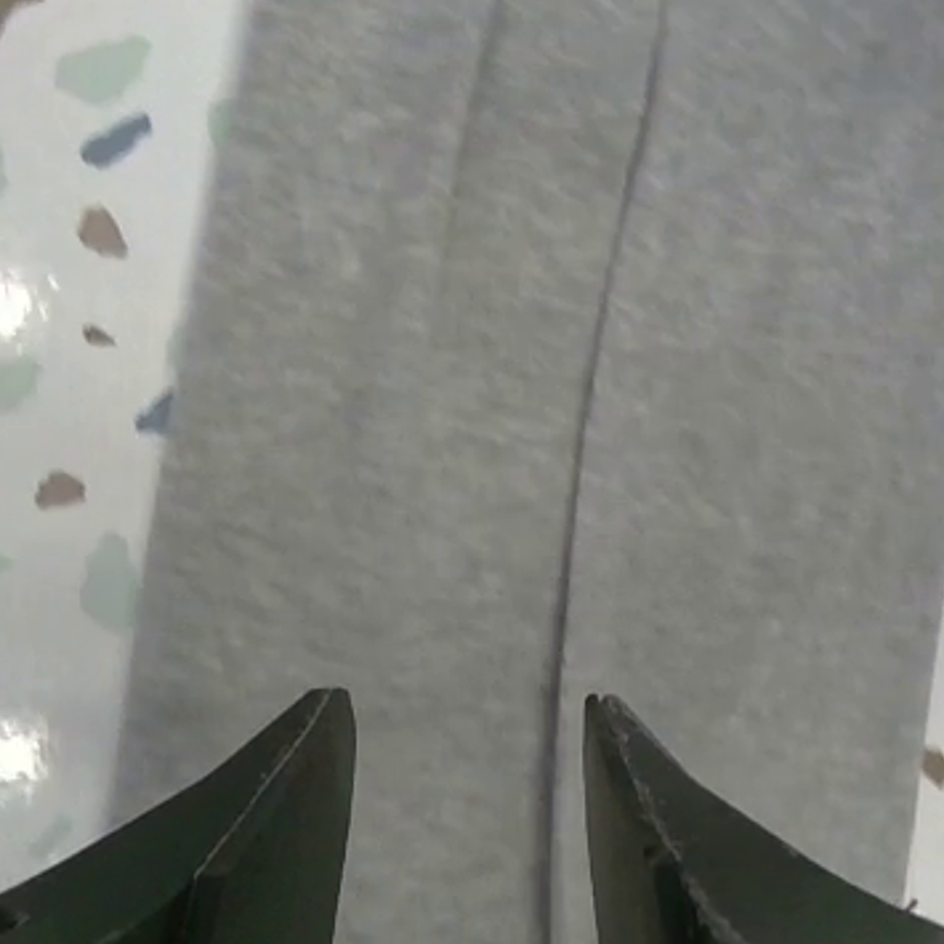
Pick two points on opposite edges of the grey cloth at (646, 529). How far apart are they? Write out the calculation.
Actual span ~ 20.4 cm
Edge pixels: (167, 457), (943, 574)
Span in the image = sqrt((943 - 167)**2 + (574 - 457)**2) = 785 px
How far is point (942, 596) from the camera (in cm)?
28.7
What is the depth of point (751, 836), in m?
0.094
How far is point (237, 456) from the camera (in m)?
0.231
